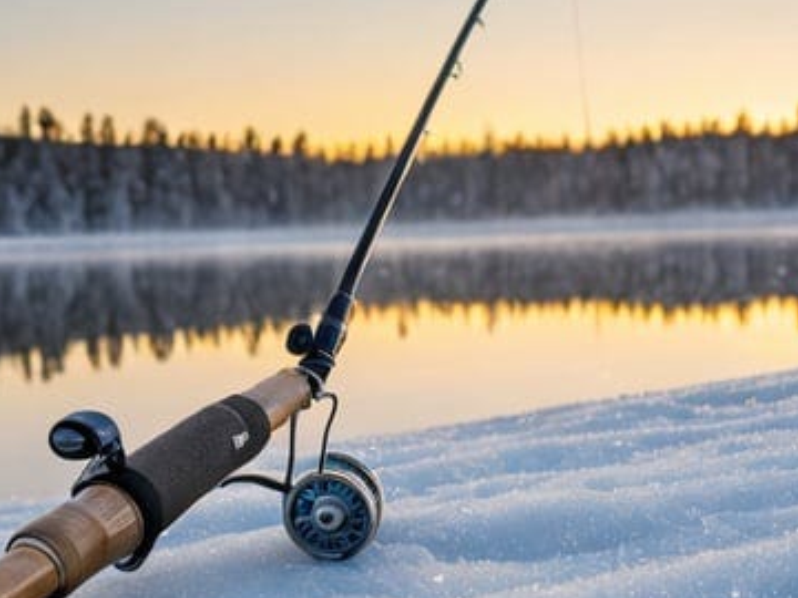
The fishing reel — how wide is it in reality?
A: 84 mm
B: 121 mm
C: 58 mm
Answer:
C
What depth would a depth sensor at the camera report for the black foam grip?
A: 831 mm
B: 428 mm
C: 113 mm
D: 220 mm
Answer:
A
